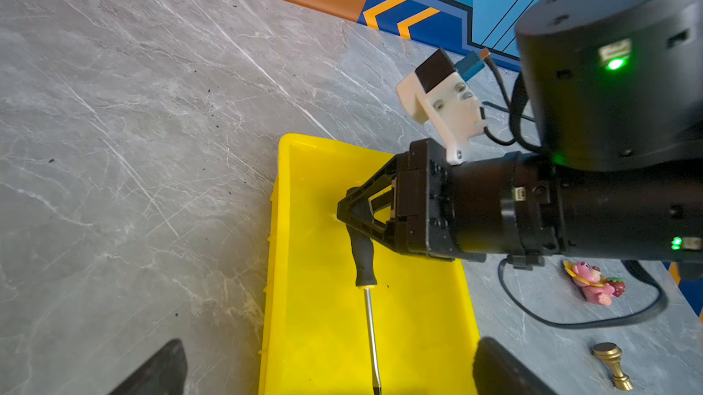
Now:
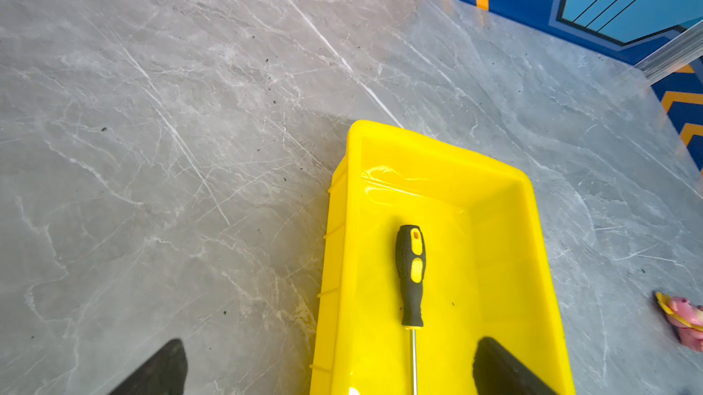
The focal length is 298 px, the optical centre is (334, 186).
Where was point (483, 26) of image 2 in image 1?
[405, 52]
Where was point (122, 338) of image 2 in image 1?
[76, 347]
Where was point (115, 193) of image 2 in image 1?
[64, 217]
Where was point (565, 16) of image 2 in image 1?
[474, 40]
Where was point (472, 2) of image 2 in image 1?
[395, 33]
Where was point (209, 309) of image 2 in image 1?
[161, 313]
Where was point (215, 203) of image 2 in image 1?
[163, 219]
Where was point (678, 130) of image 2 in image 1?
hidden
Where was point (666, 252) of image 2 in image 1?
hidden
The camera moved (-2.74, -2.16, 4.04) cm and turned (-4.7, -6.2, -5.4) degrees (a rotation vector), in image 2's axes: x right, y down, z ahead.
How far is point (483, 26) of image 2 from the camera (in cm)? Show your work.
Same point in image 1: (405, 52)
Lens distortion: small, but non-square pixels can throw off triangulation
Depth ≈ 50.7 cm
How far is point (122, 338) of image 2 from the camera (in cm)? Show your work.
Same point in image 1: (76, 347)
Lens distortion: small, but non-square pixels can throw off triangulation
Depth ≈ 19.6 cm
